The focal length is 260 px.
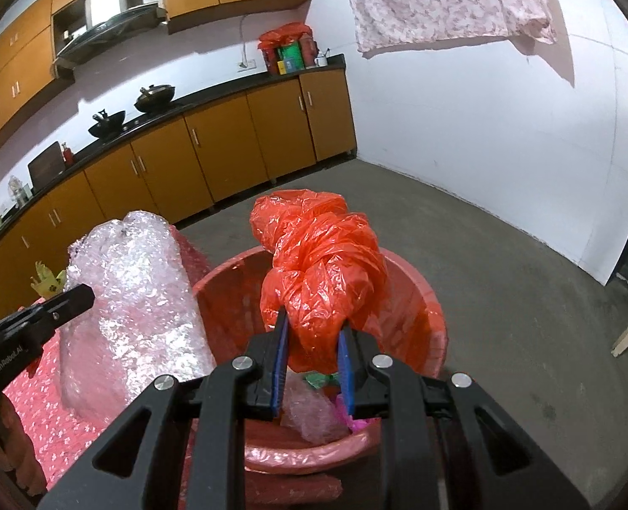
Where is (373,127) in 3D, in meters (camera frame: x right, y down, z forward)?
(0.419, -0.889, 1.624)

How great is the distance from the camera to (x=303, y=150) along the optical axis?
175.3 centimetres

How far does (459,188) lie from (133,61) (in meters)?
2.485

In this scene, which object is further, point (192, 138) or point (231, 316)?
point (192, 138)

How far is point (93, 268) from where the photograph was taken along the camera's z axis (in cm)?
14.4

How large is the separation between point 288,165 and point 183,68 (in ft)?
4.053

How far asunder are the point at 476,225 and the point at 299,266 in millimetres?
1202

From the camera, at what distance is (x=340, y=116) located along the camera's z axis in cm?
172.4

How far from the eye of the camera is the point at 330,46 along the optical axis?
1500 mm

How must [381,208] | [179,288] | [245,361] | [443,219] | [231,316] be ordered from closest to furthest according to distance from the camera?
[245,361], [179,288], [231,316], [443,219], [381,208]

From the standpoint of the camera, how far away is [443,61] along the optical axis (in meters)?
0.867

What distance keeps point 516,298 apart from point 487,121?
77.5 centimetres

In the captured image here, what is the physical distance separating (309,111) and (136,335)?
180.9cm

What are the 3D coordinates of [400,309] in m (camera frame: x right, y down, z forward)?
(0.100, 0.064, 0.284)

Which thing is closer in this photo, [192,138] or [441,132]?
[441,132]

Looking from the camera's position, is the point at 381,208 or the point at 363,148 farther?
the point at 363,148

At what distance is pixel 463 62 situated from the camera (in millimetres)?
777

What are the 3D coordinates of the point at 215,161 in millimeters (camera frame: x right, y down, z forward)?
(-633, -596, 1511)

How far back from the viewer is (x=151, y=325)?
136mm

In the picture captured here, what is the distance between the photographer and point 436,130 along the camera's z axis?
116.4 cm

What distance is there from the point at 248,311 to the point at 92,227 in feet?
5.525

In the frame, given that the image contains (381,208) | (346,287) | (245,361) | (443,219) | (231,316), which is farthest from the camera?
(381,208)

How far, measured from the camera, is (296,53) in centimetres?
158.2
